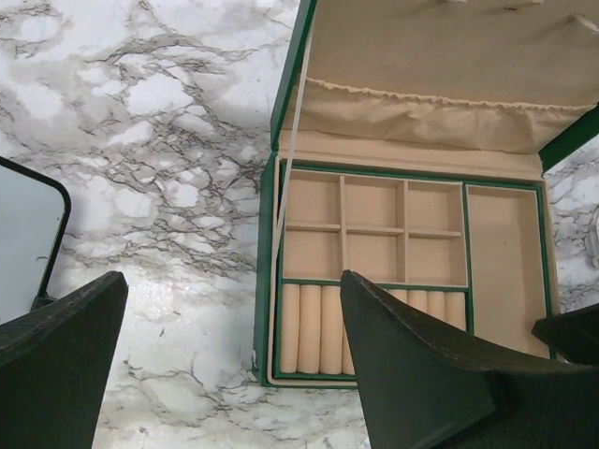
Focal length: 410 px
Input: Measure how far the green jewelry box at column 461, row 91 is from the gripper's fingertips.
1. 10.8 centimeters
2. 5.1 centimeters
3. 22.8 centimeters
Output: 3
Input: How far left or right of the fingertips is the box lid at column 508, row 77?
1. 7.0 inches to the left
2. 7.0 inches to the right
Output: 2
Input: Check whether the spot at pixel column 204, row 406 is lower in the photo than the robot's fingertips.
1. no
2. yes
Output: 2
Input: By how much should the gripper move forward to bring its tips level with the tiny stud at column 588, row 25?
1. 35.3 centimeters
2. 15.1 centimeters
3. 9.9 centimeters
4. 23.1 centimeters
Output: 2
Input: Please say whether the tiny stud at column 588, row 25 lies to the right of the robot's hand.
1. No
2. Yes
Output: 2
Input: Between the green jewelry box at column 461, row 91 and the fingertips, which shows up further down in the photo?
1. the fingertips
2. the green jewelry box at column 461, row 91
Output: 1
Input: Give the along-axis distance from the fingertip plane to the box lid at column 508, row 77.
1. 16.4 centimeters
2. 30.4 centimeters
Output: 1
